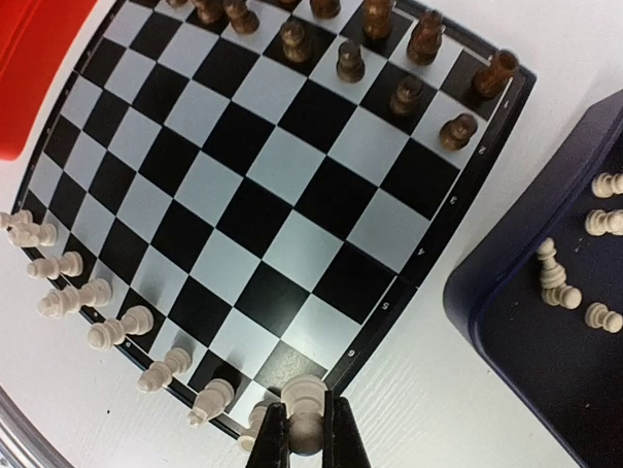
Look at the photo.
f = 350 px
[INFO] the spot at pixel (x=185, y=198) z distance from camera: 191 millimetres
[INFO] depth margin the spot at pixel (x=43, y=227) over the spot at pixel (x=344, y=465): 135 millimetres
[INFO] 3D dist the spot at pixel (x=442, y=319) to the spot at pixel (x=203, y=222): 145 millimetres
[INFO] distance between the spot at pixel (x=344, y=465) and the spot at pixel (x=43, y=227): 240 millimetres
